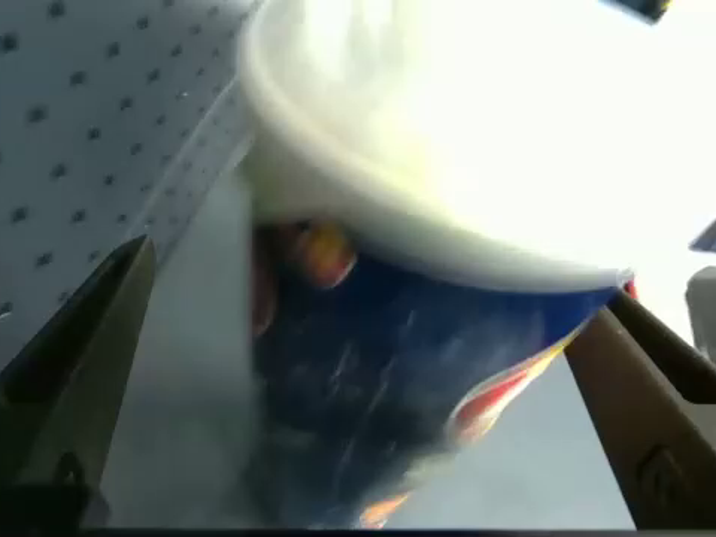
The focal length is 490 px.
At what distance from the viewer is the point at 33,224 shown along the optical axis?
0.182 m

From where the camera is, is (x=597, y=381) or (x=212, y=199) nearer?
(x=597, y=381)

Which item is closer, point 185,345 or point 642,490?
point 642,490

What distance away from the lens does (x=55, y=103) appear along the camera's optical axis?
181 millimetres

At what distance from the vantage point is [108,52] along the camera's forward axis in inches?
8.13

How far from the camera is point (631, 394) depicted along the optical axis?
0.305 feet

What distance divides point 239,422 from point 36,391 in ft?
0.569

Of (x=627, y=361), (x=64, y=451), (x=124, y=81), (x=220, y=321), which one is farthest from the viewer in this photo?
(x=220, y=321)

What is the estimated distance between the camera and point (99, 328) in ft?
0.283

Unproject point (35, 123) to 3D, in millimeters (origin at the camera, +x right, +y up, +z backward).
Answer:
(-120, 54, -171)

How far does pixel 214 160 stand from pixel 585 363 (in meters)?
0.303

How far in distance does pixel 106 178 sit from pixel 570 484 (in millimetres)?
267

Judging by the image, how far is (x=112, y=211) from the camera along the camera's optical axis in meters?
0.237

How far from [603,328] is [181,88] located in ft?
0.854

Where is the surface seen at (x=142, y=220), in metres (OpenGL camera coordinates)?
(-0.122, 0.027, -0.267)

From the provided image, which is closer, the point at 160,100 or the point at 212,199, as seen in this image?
the point at 160,100

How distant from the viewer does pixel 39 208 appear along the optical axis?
183 millimetres

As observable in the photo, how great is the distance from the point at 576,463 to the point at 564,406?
0.030 meters

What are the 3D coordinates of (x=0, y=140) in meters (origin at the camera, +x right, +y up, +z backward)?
(-0.123, 0.044, -0.157)

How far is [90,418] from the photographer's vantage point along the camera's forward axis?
81 millimetres

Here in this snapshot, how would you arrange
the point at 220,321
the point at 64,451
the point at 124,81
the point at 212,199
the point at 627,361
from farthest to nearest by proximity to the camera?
the point at 212,199 → the point at 220,321 → the point at 124,81 → the point at 627,361 → the point at 64,451

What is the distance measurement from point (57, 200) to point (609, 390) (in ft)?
0.672

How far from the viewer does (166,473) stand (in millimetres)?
216
